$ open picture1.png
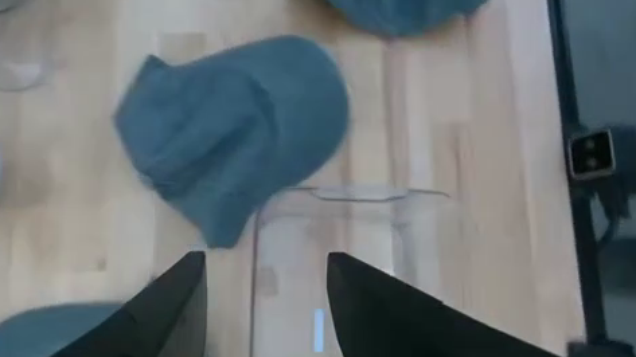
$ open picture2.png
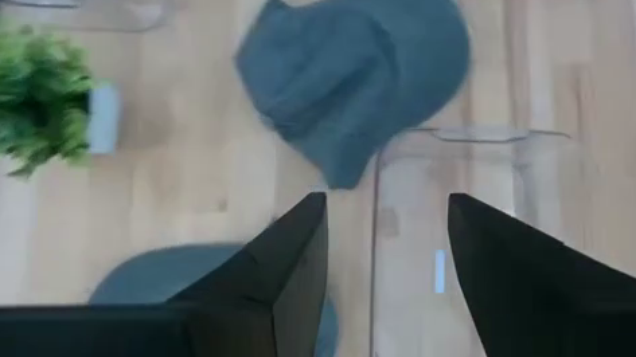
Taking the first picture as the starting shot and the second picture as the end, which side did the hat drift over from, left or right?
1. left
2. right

1.

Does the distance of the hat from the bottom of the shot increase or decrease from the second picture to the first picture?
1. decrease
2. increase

1.

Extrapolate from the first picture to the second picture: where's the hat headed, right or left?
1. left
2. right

2.

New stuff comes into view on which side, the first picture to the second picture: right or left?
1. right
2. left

2.

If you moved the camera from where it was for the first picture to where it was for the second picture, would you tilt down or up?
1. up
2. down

2.

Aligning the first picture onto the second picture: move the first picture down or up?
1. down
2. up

2.

